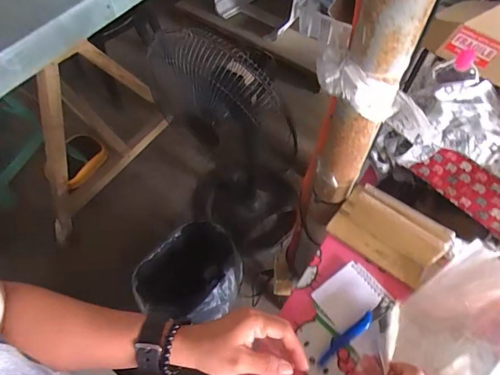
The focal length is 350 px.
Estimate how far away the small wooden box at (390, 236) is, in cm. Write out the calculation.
Endpoints: (347, 199), (446, 262)
Actual size ≈ 16.6 cm
Size in pixels = √((446 - 347)² + (262 - 199)²) = 117 px
Depth = focal length × actual size / size in pixels = 350 × 16.6 / 117 = 49.7 cm
